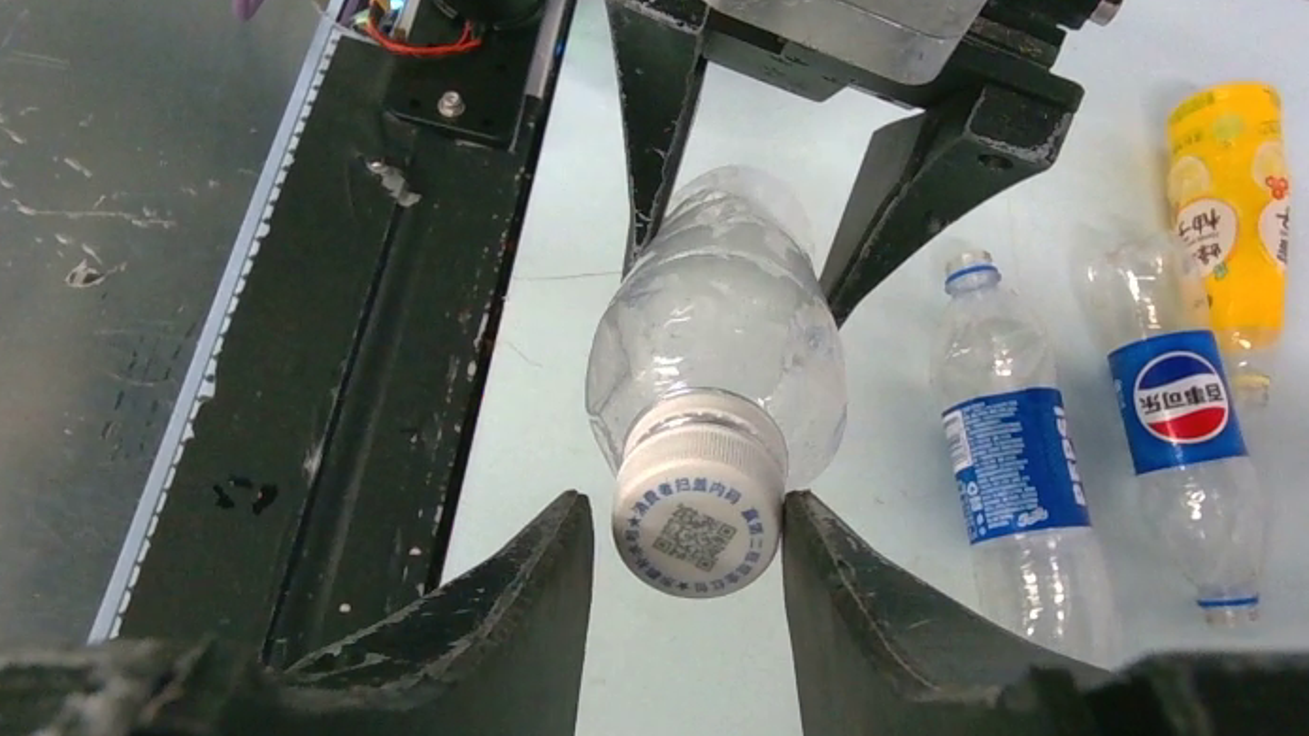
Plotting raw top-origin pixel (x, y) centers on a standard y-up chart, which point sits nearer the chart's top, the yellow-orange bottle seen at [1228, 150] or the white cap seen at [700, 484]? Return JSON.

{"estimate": "the white cap"}

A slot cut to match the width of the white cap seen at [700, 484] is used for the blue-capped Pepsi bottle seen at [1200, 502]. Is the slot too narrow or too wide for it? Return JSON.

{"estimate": "too narrow"}

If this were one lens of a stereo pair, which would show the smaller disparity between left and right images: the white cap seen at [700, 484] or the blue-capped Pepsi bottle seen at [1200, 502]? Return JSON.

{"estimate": "the blue-capped Pepsi bottle"}

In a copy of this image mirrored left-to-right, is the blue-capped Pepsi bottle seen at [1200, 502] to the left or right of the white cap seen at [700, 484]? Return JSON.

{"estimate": "left"}

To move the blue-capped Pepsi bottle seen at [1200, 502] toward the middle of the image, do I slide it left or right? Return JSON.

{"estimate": "left"}

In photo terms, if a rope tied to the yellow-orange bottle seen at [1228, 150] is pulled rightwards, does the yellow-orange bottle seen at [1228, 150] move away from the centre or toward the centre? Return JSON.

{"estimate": "away from the centre"}

